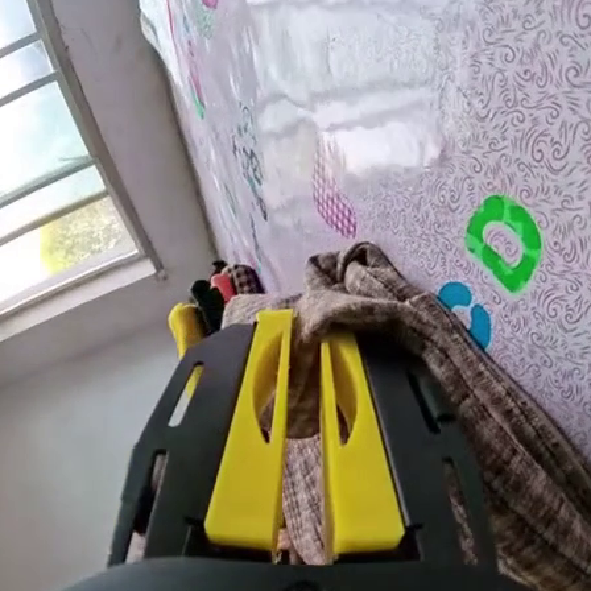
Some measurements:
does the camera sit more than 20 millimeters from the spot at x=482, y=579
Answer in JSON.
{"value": true}

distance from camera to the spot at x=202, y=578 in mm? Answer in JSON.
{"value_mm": 44}

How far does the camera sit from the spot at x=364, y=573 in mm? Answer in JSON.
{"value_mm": 46}

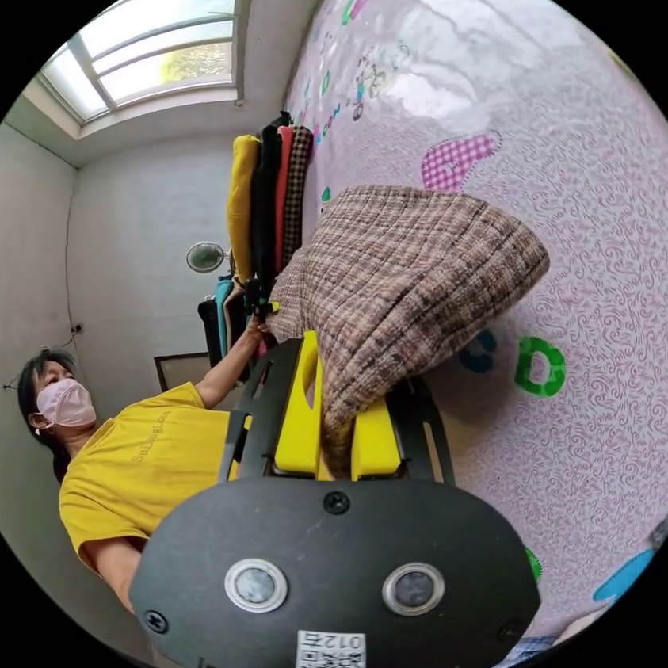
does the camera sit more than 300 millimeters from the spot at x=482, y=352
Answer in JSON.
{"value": false}

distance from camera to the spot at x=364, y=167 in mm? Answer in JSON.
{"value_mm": 317}

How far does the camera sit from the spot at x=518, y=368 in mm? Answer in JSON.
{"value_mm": 131}

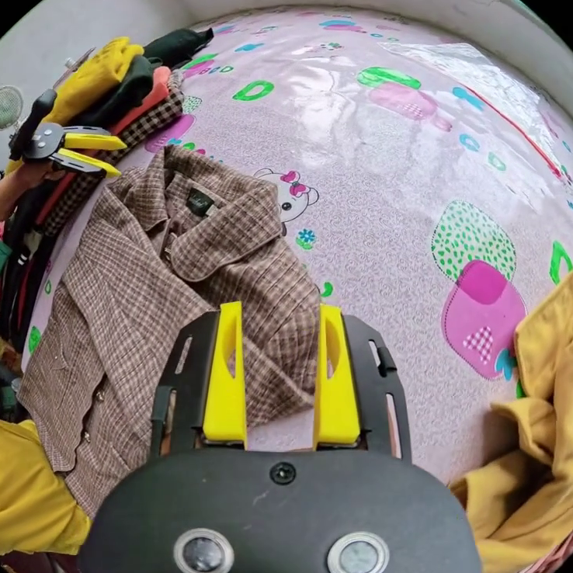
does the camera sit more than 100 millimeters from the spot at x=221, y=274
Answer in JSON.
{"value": true}

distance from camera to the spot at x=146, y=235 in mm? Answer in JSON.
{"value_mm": 311}

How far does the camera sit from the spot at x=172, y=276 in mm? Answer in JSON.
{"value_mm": 260}

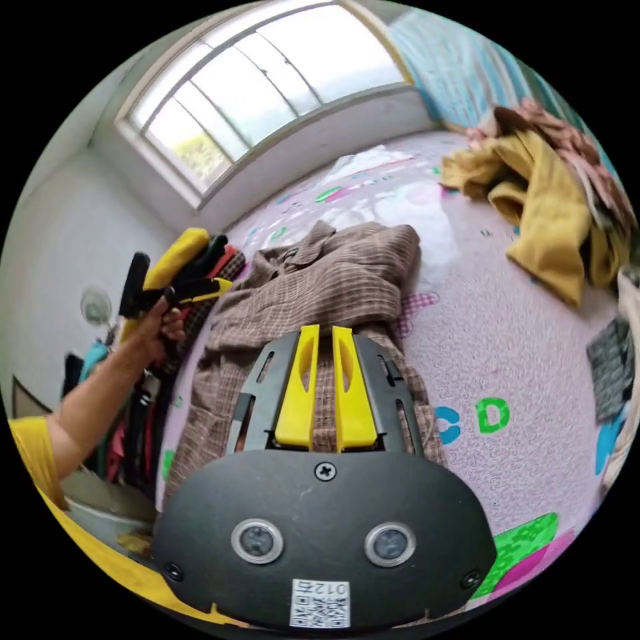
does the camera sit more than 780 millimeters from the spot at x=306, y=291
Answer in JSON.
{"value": false}

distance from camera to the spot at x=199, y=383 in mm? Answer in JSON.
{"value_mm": 401}

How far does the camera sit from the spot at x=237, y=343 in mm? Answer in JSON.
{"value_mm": 371}

